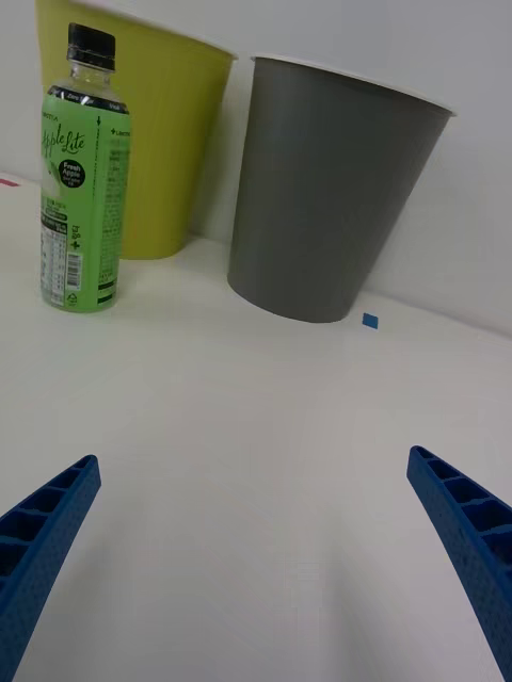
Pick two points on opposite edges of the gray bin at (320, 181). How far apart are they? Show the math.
True size ~ 22.5 cm
Opposite edges: (296, 318), (356, 78)
Size in the image = sqrt((356 - 296)**2 + (318 - 78)**2) = 247 px
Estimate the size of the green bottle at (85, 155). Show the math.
True size ~ 20.4 cm
Opposite edges: (83, 311), (87, 27)
Size in the image = sqrt((87 - 83)**2 + (311 - 27)**2) = 284 px
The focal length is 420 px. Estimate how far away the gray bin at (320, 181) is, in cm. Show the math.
Distance from the camera = focal length * true size / size in the image = 420 * 22.5 / 247 = 38.3 cm
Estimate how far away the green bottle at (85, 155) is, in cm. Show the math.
Distance from the camera = focal length * true size / size in the image = 420 * 20.4 / 284 = 30.2 cm
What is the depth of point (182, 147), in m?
0.438
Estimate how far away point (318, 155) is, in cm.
36.2
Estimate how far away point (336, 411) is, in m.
0.332
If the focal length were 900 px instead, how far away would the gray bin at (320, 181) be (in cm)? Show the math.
Distance from the camera = focal length * true size / size in the image = 900 * 22.5 / 247 = 82.0 cm
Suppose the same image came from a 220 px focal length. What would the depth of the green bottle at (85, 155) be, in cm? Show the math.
Distance from the camera = focal length * true size / size in the image = 220 * 20.4 / 284 = 15.8 cm
